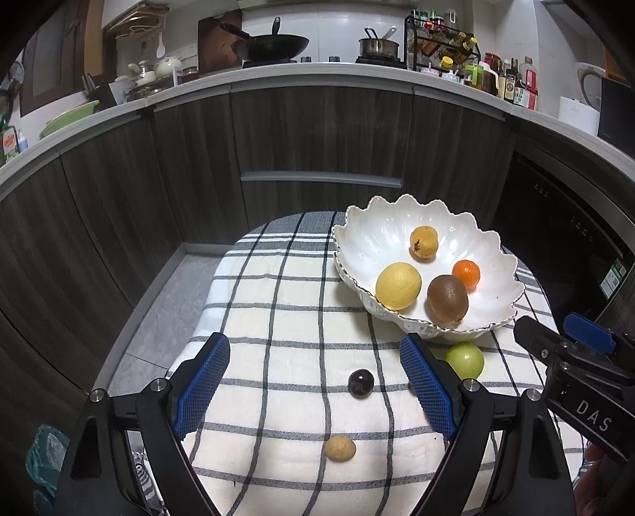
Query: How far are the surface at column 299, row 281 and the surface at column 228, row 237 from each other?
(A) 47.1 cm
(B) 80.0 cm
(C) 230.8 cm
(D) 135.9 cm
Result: B
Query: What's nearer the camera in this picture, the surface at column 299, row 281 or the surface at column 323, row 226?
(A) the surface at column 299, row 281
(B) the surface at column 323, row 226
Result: A
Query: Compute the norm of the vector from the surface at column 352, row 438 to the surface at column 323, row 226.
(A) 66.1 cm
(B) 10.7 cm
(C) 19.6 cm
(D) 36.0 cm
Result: D
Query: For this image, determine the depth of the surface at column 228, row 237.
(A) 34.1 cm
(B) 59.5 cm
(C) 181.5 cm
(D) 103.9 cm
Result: D
